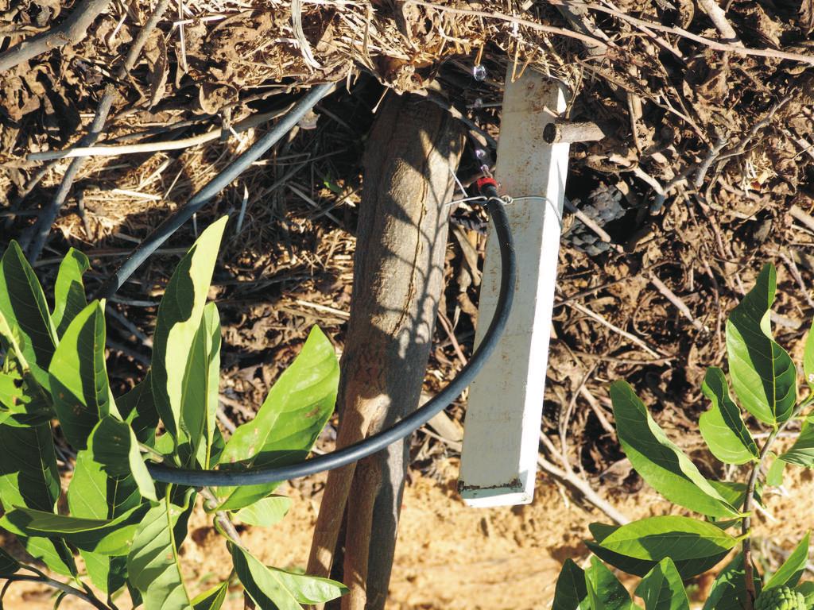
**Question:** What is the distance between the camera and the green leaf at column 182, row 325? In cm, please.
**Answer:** 54.9

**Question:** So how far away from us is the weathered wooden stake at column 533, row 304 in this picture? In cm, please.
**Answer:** 73.1

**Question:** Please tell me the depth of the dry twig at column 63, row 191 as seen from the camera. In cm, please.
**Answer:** 82.0

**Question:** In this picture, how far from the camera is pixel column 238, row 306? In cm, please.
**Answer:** 95.5

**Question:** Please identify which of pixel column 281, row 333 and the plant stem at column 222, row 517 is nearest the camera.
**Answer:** plant stem at column 222, row 517

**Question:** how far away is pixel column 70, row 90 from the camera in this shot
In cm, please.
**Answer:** 79.7

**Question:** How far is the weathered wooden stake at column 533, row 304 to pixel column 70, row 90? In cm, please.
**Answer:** 42.2

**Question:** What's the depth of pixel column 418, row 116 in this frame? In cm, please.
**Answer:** 79.2

